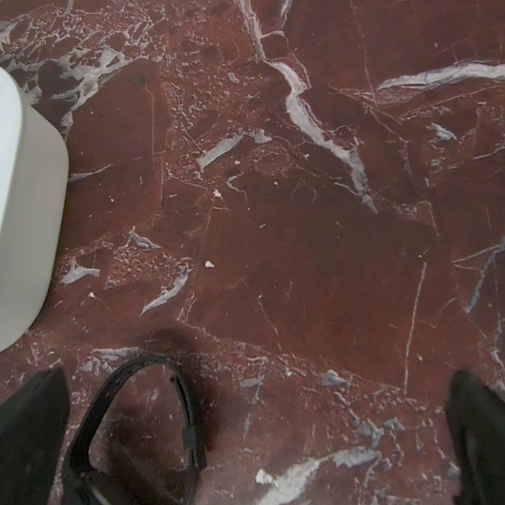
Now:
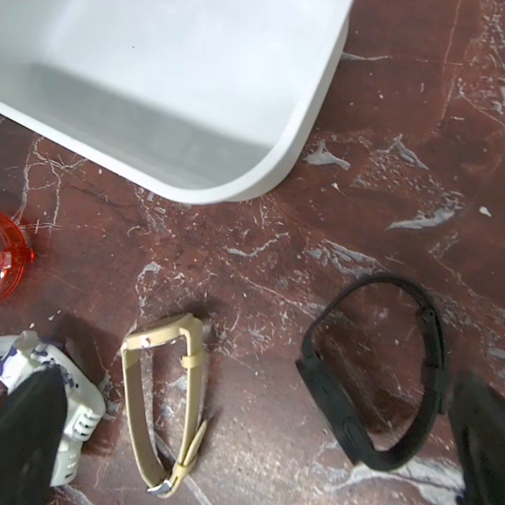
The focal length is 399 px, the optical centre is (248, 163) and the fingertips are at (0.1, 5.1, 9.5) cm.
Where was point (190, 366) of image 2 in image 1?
out of view
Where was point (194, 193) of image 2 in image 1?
out of view
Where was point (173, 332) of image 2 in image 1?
out of view
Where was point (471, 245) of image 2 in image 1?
[206, 297]
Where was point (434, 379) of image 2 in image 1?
[186, 441]
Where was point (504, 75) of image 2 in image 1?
[196, 149]
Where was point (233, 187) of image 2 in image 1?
out of view
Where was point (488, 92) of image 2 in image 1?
[188, 166]
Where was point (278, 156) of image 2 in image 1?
out of view
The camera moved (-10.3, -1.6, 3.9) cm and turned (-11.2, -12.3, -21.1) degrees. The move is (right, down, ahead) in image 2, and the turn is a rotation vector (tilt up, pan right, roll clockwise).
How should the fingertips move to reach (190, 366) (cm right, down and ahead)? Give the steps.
Match in image 1: out of view, so can't triangulate
Depth by eye ≈ 20.4 cm
Right of the camera ≈ -3.0 cm
Down from the camera ≈ 9.7 cm
Offset = (right, down, depth) − fingertips = (-3.0, 9.7, 20.4) − (0.1, 5.1, 9.5) = (-3.1, 4.6, 10.9) cm
Would closing now pinch that exact spot? no
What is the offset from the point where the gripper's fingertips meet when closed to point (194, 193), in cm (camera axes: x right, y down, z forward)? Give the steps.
Match in image 1: out of view, so can't triangulate
Depth by eye ≈ 17.7 cm
Right of the camera = (x − centre x) × depth ÷ focal length = (194 − 248) × 17.7 ÷ 399 = -2.4 cm
Down from the camera = (y − centre y) × depth ÷ focal length = (193 − 163) × 17.7 ÷ 399 = 1.3 cm
Offset = (right, down, depth) − fingertips = (-2.4, 1.3, 17.7) − (0.1, 5.1, 9.5) = (-2.5, -3.8, 8.2) cm
Would closing now pinch that exact spot? no
